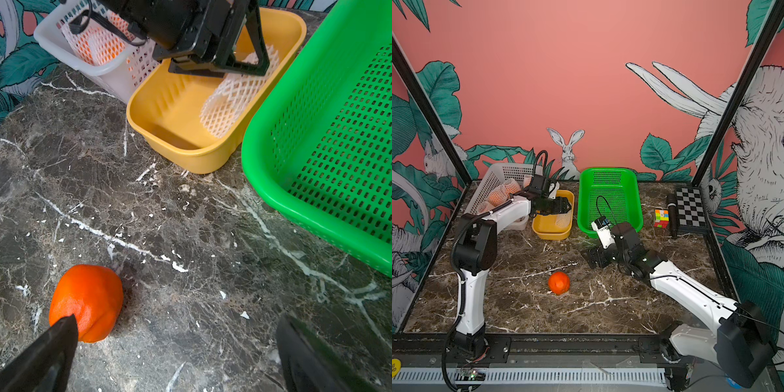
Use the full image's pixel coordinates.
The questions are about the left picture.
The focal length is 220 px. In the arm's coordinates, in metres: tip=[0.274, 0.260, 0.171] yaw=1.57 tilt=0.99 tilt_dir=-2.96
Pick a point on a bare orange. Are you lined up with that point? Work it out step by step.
Bare orange: pixel (86, 301)
Going straight down, the gripper lands at: (215, 329)
Error right in the picture: about -0.116 m
Error up in the picture: about 0.021 m
Picture right, in the arm's axes = (cos(yaw), sin(yaw)) = (cos(1.57), sin(1.57)) = (0.001, 1.000)
Picture up, in the arm's axes = (-sin(yaw), cos(yaw)) = (-1.000, 0.001)
Move = error right * picture right + error up * picture up = -0.116 * (0.001, 1.000) + 0.021 * (-1.000, 0.001) = (-0.021, -0.116) m
Target = tip + move = (0.274, 0.260) + (-0.021, -0.116) = (0.253, 0.144) m
Distance to move = sqrt((-0.021)^2 + (-0.116)^2) = 0.118 m
Lined up (within 0.02 m)? 0.118 >= 0.02, so no
